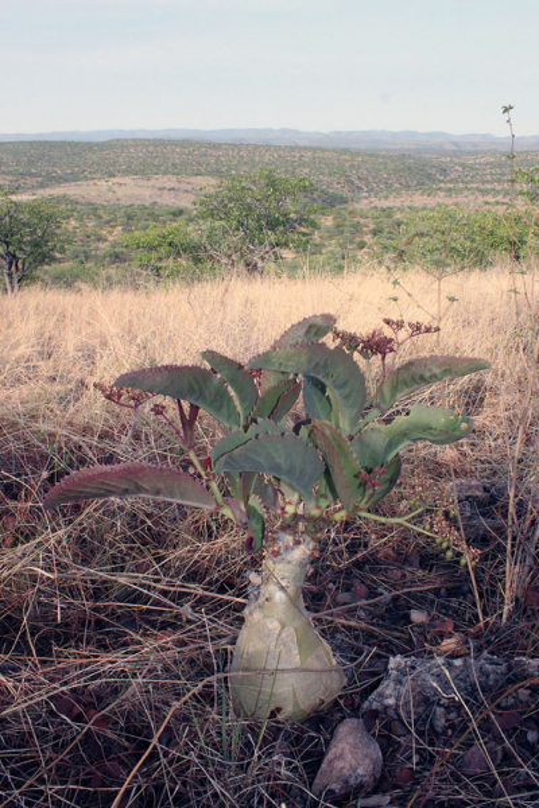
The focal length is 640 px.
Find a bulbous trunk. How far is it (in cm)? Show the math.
Position in the image: (282, 643)
Endpoints: (280, 719), (283, 531)
Size in the image = √((283 - 280)² + (719 - 531)²) = 188 px
True size ≈ 24.0 cm
Depth = focal length × true size / size in the image = 640 × 24.0 / 188 = 81.7 cm
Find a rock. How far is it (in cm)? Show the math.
Position in the image: (434, 686)
Endpoints: (363, 704), (519, 660)
Size in the image = √((519 - 363)² + (704 - 660)²) = 162 px
True size ≈ 21.6 cm
Depth = focal length × true size / size in the image = 640 × 21.6 / 162 = 85.3 cm
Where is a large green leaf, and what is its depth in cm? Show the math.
Position in the image: (130, 485)
Endpoints: (49, 492), (210, 494)
Size in the image = √((210 - 49)² + (494 - 492)²) = 161 px
True size ≈ 17.8 cm
Depth = focal length × true size / size in the image = 640 × 17.8 / 161 = 70.8 cm
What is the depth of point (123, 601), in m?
1.072
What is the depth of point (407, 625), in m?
1.005
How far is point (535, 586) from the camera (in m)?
1.036
